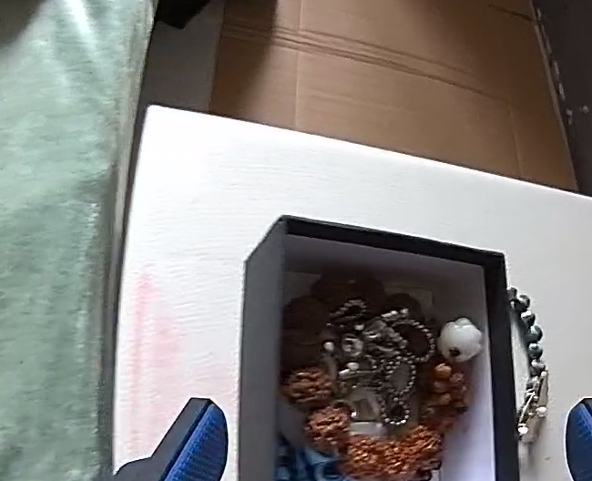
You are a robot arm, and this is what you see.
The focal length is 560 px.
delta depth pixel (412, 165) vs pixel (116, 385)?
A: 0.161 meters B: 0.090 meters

B

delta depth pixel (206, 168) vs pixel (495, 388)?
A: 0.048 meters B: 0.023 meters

A

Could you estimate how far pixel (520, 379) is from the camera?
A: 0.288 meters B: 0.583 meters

A

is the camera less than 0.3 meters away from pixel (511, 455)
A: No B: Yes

B

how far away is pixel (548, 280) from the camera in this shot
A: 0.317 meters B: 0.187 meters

A

